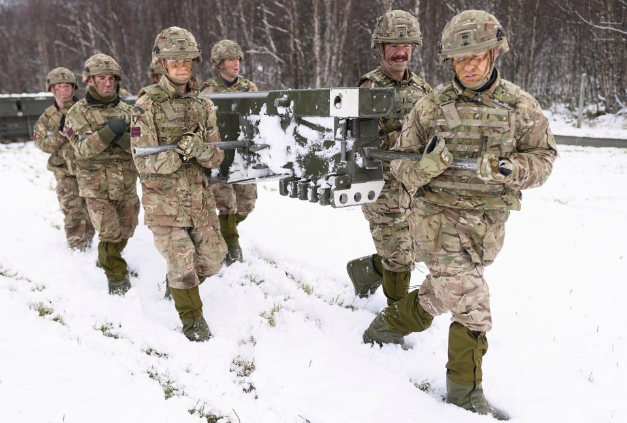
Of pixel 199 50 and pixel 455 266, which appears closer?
pixel 455 266

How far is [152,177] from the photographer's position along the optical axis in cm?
377

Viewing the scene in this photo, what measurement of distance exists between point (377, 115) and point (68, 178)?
4.50m

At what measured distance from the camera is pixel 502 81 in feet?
9.14

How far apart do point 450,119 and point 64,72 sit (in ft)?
17.2

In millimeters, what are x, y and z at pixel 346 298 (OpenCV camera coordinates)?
(303, 801, 4488)

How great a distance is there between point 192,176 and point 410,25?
204 centimetres

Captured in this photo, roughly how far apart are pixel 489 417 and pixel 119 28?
23724 millimetres

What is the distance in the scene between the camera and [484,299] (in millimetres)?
2822

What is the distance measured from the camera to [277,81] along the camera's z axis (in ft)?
62.1

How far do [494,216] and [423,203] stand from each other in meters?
0.42

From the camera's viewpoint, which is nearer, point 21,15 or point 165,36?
point 165,36

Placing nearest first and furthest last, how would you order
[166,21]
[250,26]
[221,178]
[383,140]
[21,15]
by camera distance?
[383,140] < [221,178] < [250,26] < [166,21] < [21,15]

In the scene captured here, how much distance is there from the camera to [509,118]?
267 centimetres

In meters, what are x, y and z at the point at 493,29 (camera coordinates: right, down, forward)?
(0.96, -0.97, 2.60)

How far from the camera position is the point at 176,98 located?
12.5 feet

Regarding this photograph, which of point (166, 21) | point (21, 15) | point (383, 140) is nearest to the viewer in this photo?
point (383, 140)

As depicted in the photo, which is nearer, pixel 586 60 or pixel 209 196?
pixel 209 196

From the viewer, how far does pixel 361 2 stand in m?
18.0

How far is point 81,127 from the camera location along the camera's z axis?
4.81m

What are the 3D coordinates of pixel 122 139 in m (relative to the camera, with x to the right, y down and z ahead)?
(-1.87, -0.71, 4.79)

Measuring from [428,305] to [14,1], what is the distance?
168 feet

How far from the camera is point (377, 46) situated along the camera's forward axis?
385 centimetres
